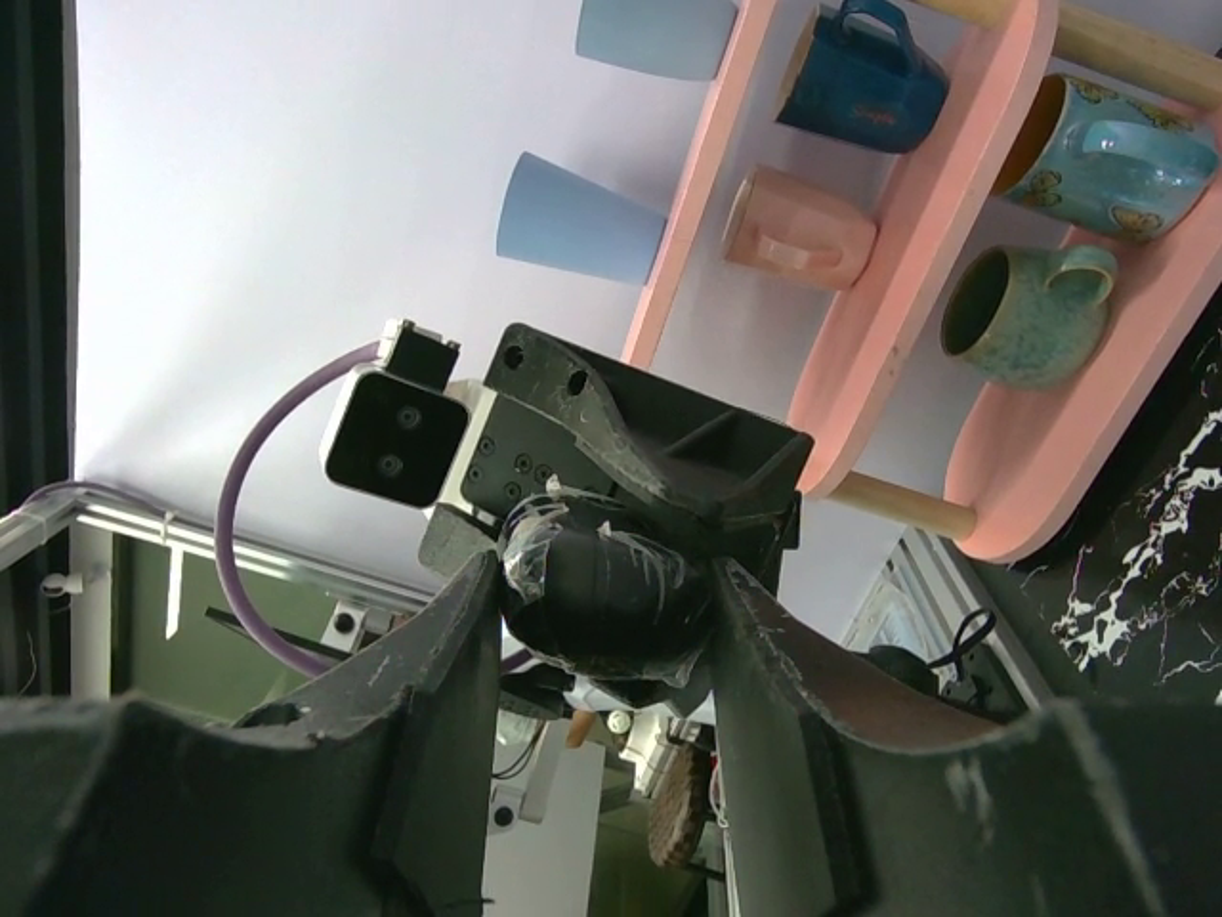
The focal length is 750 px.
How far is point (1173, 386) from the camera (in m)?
0.51
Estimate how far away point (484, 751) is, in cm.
10.0
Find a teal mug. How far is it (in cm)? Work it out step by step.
Pixel: (1024, 319)
Edges: (1011, 387), (1039, 250)
Size in pixels = sqrt((1039 - 1011)^2 + (387 - 250)^2) = 140 px
Physical size: about 10.1 cm
Distance from the camera = focal length * physical size / size in pixels = 750 * 10.1 / 140 = 54.1 cm
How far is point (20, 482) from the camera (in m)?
2.27
